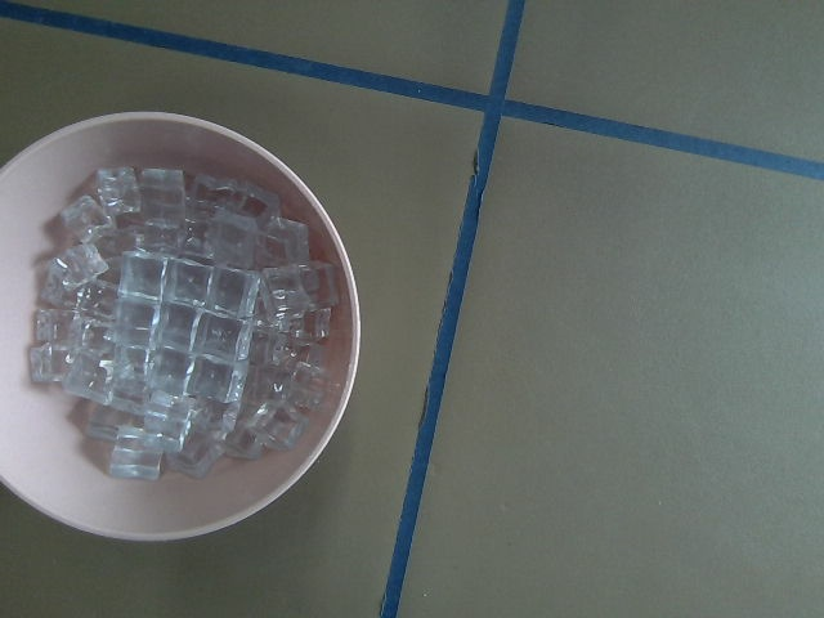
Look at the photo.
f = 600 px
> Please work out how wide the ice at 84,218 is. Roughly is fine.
2 centimeters
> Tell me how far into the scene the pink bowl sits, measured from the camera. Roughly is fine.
31 centimeters
